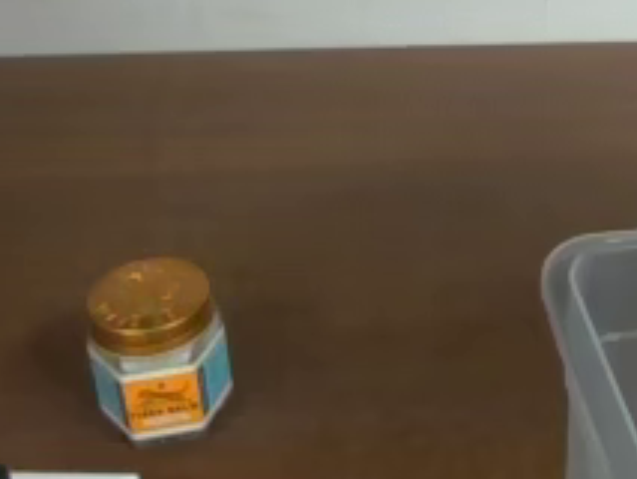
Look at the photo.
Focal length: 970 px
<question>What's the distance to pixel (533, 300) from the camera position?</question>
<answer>393 mm</answer>
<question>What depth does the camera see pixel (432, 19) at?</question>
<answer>610 mm</answer>
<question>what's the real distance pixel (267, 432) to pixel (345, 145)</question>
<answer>206 mm</answer>
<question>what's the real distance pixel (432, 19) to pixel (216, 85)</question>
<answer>141 mm</answer>
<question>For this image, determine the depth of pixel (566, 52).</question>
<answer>600 mm</answer>
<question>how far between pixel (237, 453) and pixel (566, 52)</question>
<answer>371 mm</answer>
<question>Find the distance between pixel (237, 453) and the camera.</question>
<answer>339 mm</answer>
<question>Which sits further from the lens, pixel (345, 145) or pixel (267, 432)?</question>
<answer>Pixel (345, 145)</answer>
